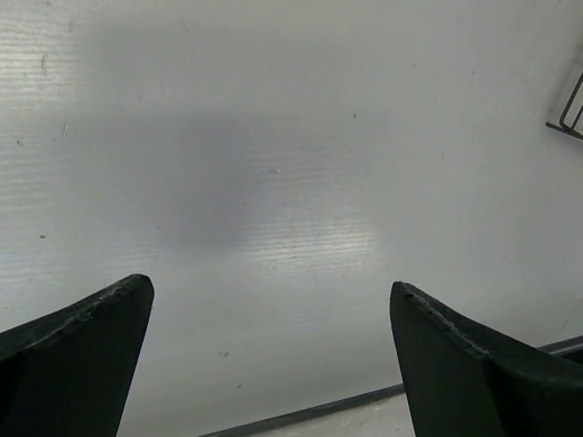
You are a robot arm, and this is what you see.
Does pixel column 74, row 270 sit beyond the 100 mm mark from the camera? yes
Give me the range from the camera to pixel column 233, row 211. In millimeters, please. 332 mm
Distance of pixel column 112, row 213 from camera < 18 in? yes
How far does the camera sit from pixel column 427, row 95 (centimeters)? 36.8 cm
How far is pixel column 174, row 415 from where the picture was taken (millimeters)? 366 mm
